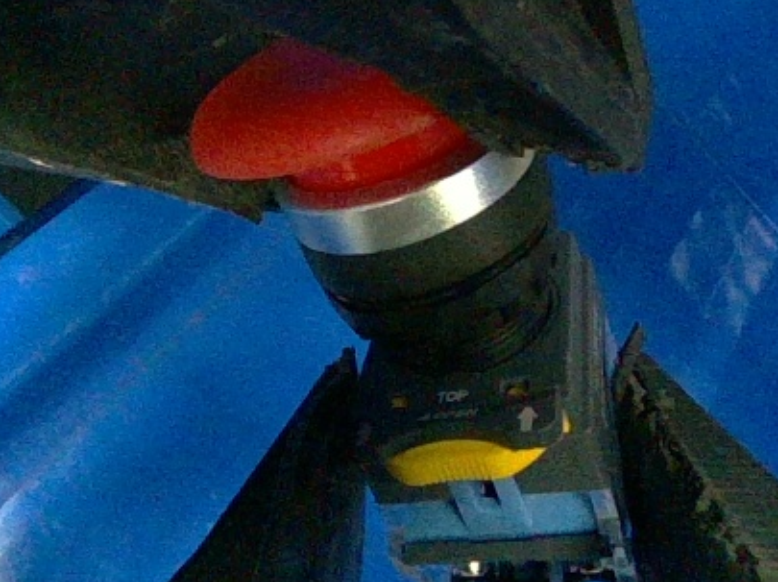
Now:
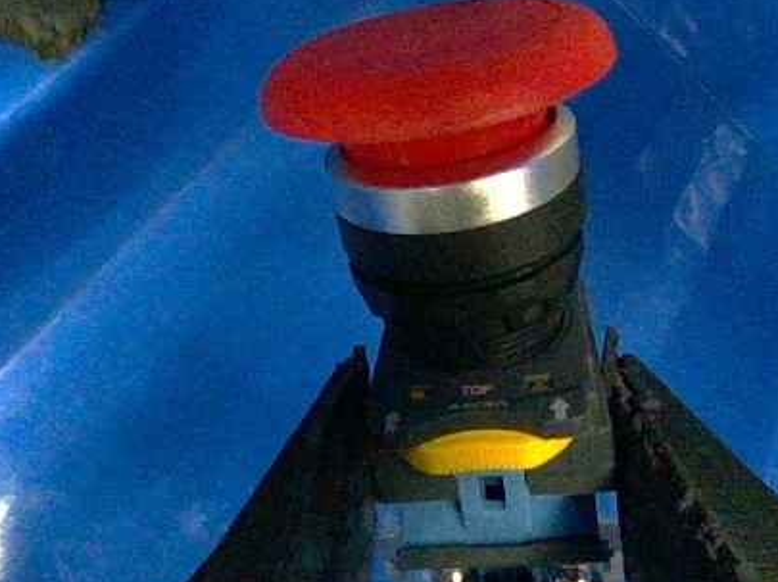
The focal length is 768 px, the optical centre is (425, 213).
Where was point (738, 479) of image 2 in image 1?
on the gripper
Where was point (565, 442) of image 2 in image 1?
moved
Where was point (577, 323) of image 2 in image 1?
on the gripper
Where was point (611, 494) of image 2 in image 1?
on the gripper
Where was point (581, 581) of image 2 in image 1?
on the gripper
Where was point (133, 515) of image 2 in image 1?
out of view
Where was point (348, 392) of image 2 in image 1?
on the gripper
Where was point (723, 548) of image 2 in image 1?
on the gripper
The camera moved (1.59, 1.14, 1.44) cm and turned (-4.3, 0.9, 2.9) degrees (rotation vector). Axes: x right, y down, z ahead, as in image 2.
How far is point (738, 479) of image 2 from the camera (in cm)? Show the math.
In image 1: it moves with the camera, so can't triangulate
Depth by eye ≈ 7.4 cm
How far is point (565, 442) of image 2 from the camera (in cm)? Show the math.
In image 1: it moved, so can't triangulate
Depth by eye ≈ 8.2 cm
